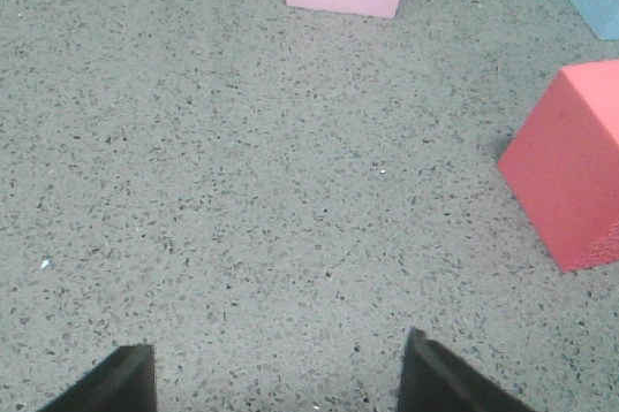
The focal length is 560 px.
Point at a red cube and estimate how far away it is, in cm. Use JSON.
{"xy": [582, 163], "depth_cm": 22.2}
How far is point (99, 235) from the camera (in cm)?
22.8
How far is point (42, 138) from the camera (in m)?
0.251
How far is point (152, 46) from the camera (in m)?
0.292
